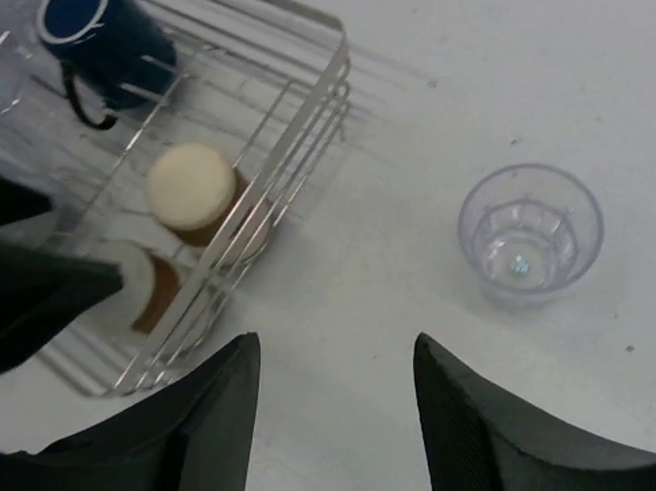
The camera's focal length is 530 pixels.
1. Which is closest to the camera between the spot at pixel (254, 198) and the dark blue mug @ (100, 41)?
The spot at pixel (254, 198).
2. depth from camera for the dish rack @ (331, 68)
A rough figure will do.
0.36 meters.
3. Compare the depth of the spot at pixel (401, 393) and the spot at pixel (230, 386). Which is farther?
The spot at pixel (401, 393).
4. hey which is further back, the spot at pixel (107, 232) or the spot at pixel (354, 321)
The spot at pixel (107, 232).
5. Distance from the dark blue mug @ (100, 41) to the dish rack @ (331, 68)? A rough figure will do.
0.20 meters.
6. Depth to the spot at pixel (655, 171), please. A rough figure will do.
0.38 meters.
